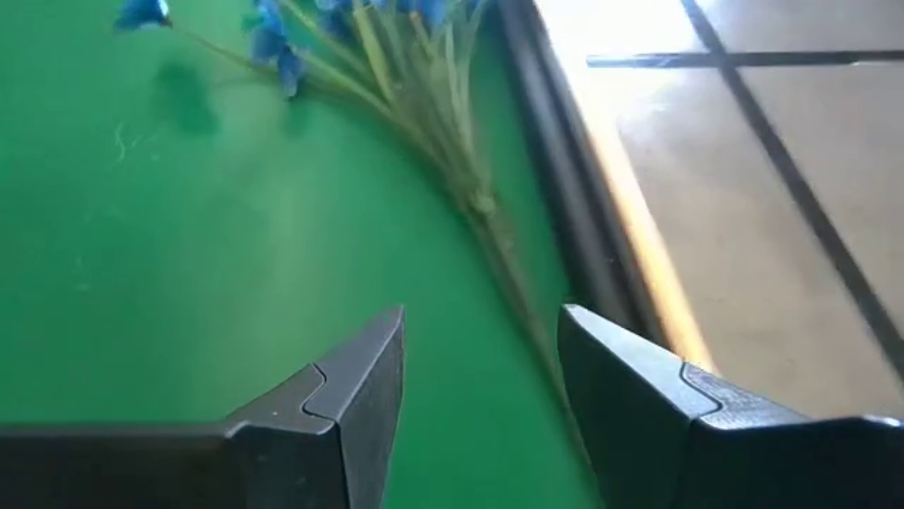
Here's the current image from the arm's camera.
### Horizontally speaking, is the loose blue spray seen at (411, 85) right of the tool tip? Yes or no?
No

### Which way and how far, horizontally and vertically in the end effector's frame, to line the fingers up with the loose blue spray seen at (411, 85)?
Go 27 millimetres left and 52 millimetres up.

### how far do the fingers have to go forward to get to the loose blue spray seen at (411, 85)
That'd be 116 millimetres.

